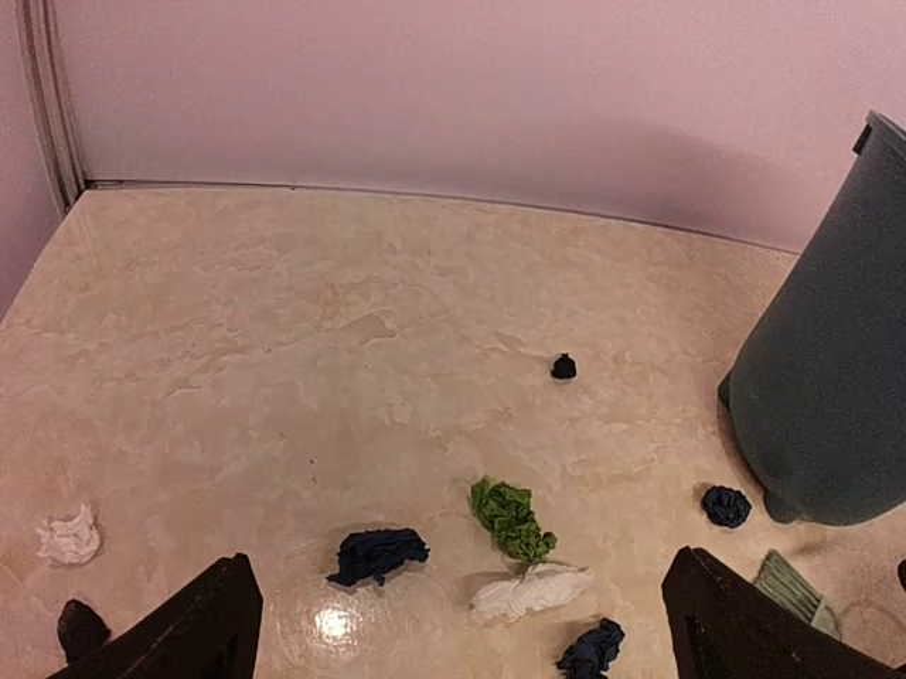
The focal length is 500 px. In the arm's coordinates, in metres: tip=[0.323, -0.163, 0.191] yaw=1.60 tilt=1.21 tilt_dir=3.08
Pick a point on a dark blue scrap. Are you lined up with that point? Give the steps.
Dark blue scrap: pixel (373, 552)
Going straight down, the gripper lands at: (385, 666)
Gap right in the picture ≈ -0.011 m
Gap up in the picture ≈ 0.060 m
Picture right, in the arm's axes = (cos(yaw), sin(yaw)) = (cos(1.60), sin(1.60)) = (-0.029, 1.000)
Picture up, in the arm's axes = (-sin(yaw), cos(yaw)) = (-1.000, -0.029)
Move = gap right · picture right + gap up · picture up = -0.011 · (-0.029, 1.000) + 0.060 · (-1.000, -0.029) = (-0.060, -0.013) m
Target = tip + move = (0.323, -0.163) + (-0.060, -0.013) = (0.263, -0.176) m
Distance to move = √((-0.060)² + (-0.013)²) = 0.061 m
Lined up (within 0.02 m)? 0.061 ≥ 0.02, so no
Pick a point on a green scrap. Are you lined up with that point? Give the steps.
Green scrap: pixel (501, 505)
Going straight down, the gripper lands at: (385, 666)
Gap right in the picture ≈ 0.067 m
Gap up in the picture ≈ 0.101 m
Picture right, in the arm's axes = (cos(yaw), sin(yaw)) = (cos(1.60), sin(1.60)) = (-0.029, 1.000)
Picture up, in the arm's axes = (-sin(yaw), cos(yaw)) = (-1.000, -0.029)
Move = gap right · picture right + gap up · picture up = 0.067 · (-0.029, 1.000) + 0.101 · (-1.000, -0.029) = (-0.103, 0.064) m
Target = tip + move = (0.323, -0.163) + (-0.103, 0.064) = (0.220, -0.099) m
Distance to move = √((-0.103)² + 0.064²) = 0.121 m
Lined up (within 0.02 m)? 0.121 ≥ 0.02, so no
